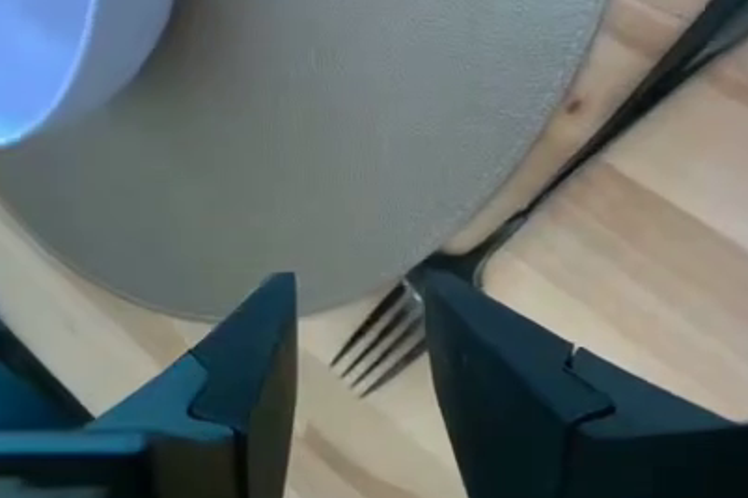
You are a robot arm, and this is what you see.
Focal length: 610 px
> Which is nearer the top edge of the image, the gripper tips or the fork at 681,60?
the fork at 681,60
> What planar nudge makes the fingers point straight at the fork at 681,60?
right 9.3 centimeters, then up 3.2 centimeters
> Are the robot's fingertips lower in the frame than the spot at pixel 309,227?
yes
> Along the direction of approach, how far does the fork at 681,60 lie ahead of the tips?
7.8 centimeters
